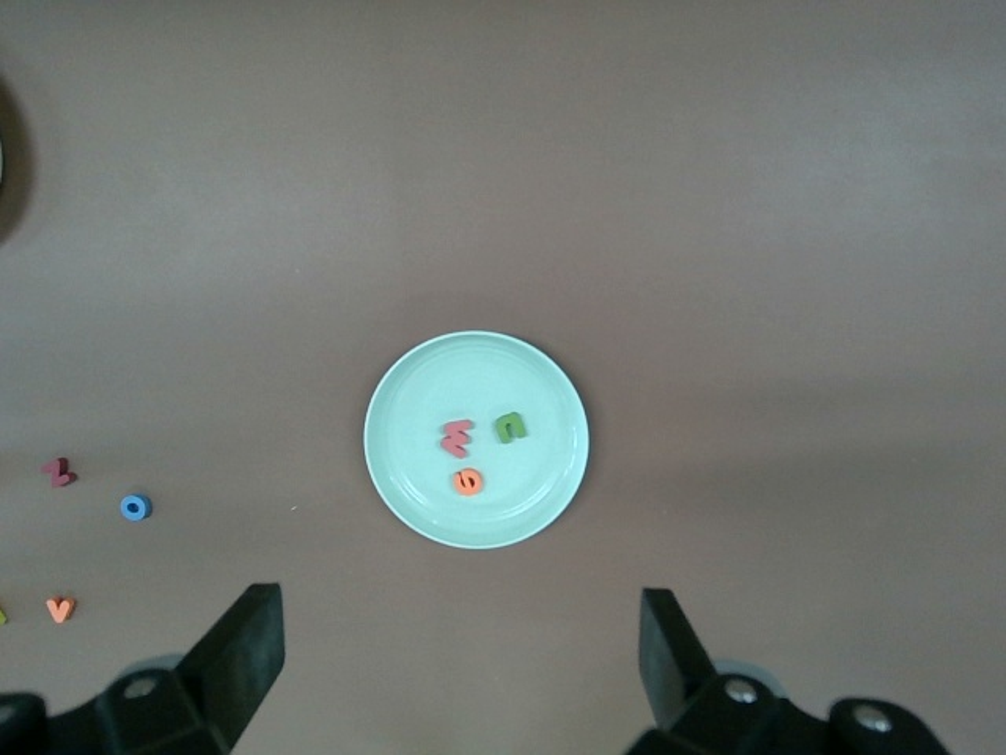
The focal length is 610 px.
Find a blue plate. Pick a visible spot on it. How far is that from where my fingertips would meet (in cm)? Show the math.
Where the fingertips would meet: at (466, 601), depth ≈ 16.4 cm
Blue plate: at (525, 444), depth ≈ 55.3 cm
Forward = object depth − fingertip depth = 55.3 − 16.4 = 38.9 cm
Right of the fingertips ≈ 2.8 cm
Down from the fingertips ≈ -0.1 cm
Total distance = √(forward² + right² + down²) = √(38.9² + 2.8² + (-0.1)²) = 39.0 cm
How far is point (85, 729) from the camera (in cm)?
10.0
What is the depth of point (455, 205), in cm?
52.5
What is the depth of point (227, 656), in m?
0.119
